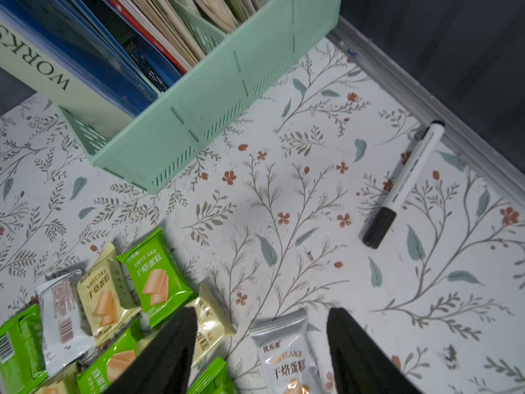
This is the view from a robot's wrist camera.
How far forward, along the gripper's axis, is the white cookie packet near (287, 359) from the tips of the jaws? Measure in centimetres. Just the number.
5.6
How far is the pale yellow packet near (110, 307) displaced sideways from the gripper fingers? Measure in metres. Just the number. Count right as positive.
-0.161
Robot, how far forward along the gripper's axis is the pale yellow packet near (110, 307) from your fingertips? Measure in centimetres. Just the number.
9.2
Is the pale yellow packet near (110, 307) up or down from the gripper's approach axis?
down
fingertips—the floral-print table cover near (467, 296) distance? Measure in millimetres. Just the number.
209
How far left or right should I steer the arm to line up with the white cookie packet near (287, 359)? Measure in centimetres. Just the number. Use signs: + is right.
2.1
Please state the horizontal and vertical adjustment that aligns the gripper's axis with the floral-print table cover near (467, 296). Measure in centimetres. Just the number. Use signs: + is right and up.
(17.9, -7.6)
